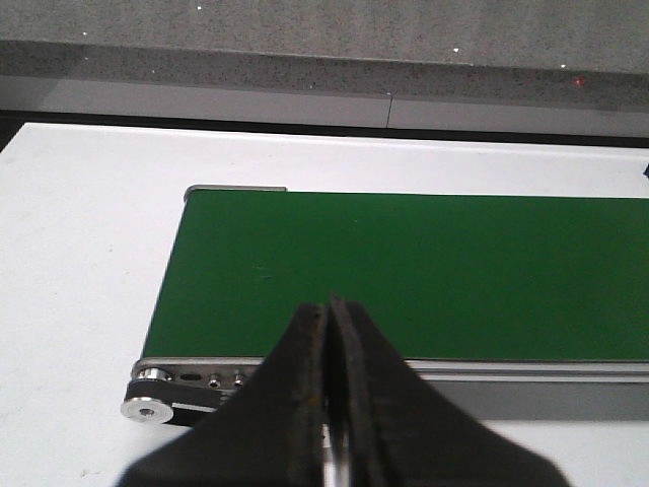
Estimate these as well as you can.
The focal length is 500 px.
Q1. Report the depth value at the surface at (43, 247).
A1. About 43.0 centimetres.

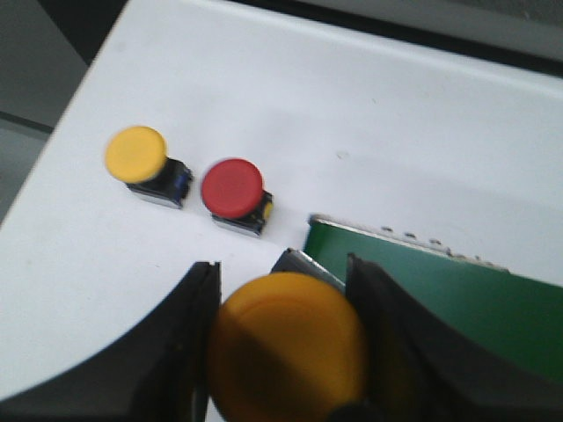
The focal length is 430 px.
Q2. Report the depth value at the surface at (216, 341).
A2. About 10.3 centimetres.

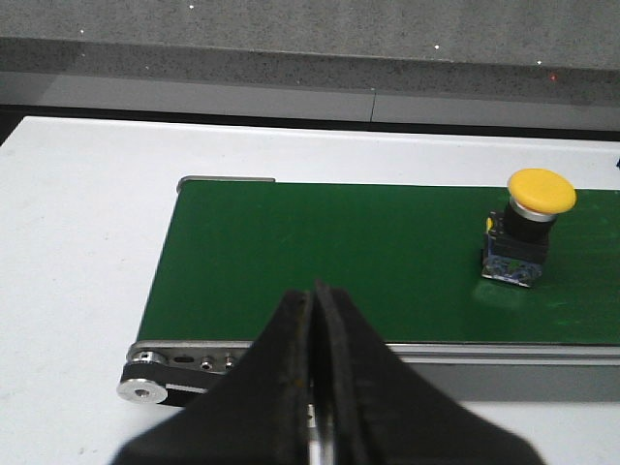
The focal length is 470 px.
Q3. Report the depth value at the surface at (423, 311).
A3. About 30.6 centimetres.

